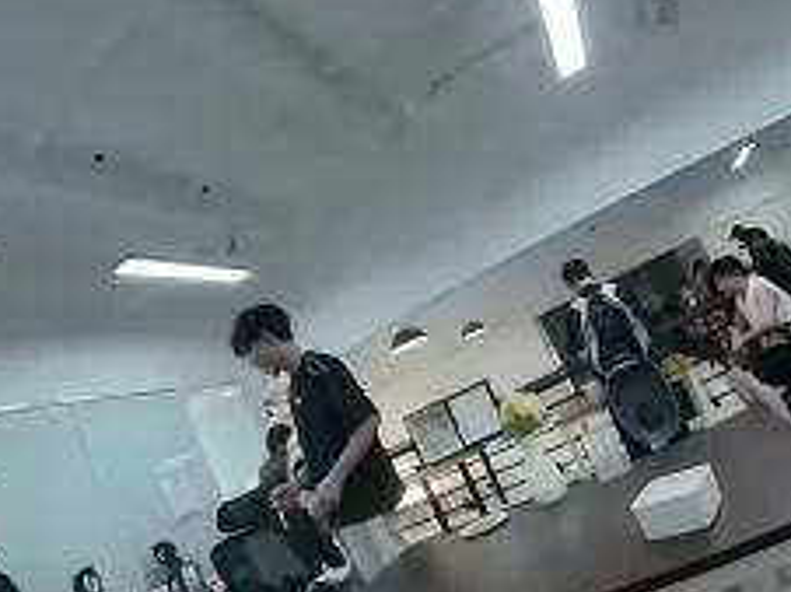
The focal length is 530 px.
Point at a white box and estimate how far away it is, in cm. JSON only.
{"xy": [680, 506], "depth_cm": 84.2}
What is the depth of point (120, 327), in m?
4.188
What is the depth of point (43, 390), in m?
3.335
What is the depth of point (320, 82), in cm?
362.3
